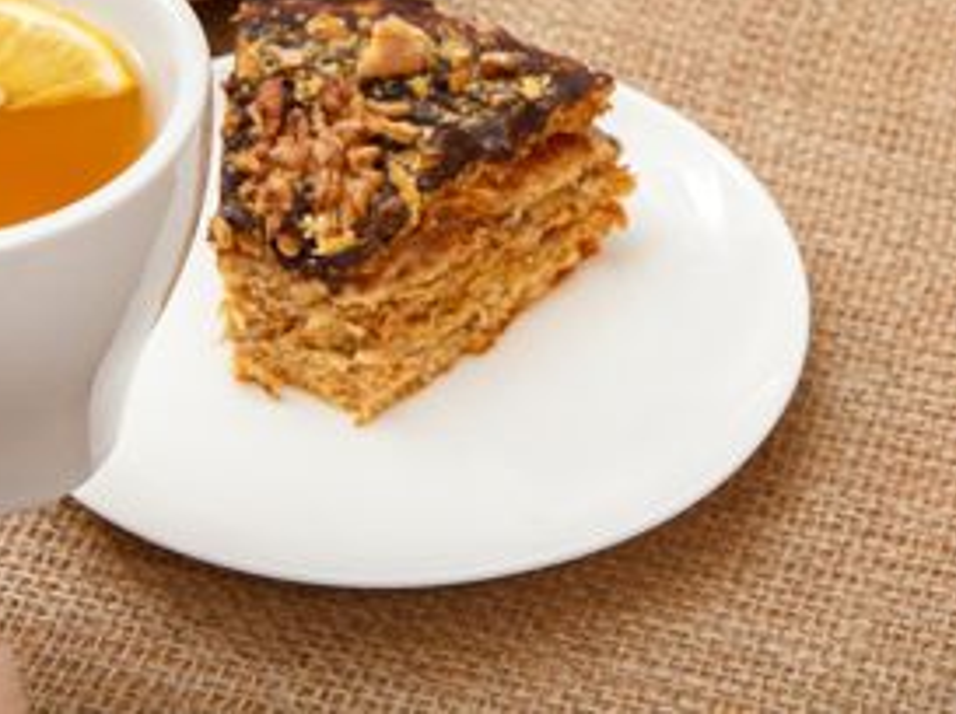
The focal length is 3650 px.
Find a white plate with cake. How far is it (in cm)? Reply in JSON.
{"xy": [456, 323], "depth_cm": 74.1}
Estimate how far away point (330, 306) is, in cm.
72.1
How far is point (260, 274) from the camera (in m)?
0.725
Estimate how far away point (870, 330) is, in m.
0.766
